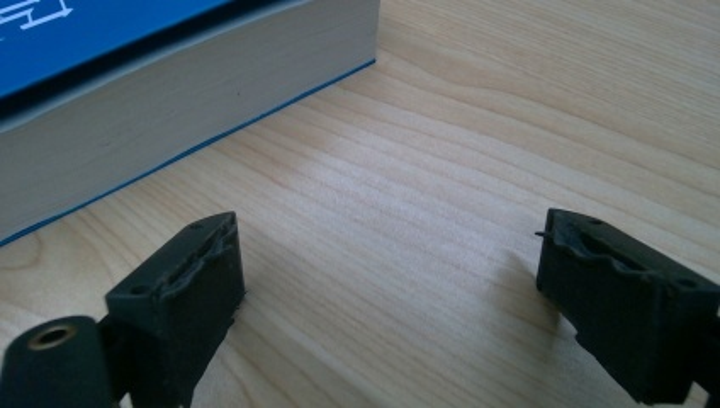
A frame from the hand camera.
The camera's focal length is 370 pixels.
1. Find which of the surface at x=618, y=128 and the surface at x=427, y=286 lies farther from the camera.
the surface at x=618, y=128
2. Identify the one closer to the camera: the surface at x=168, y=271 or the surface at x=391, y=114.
the surface at x=168, y=271
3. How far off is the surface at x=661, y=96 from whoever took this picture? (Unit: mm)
132 mm
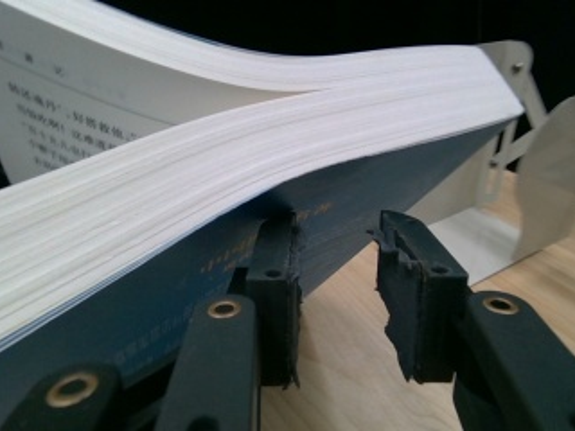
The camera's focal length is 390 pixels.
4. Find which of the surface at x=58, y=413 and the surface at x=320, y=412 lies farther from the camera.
the surface at x=320, y=412
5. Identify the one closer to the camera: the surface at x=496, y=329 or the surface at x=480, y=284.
the surface at x=496, y=329
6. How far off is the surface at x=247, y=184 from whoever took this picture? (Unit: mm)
84 mm
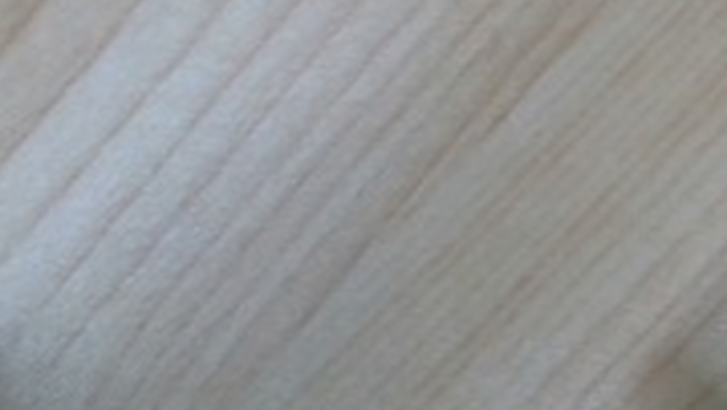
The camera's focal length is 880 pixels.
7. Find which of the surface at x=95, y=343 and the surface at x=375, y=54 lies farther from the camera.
the surface at x=375, y=54
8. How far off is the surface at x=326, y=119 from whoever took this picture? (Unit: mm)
113 mm
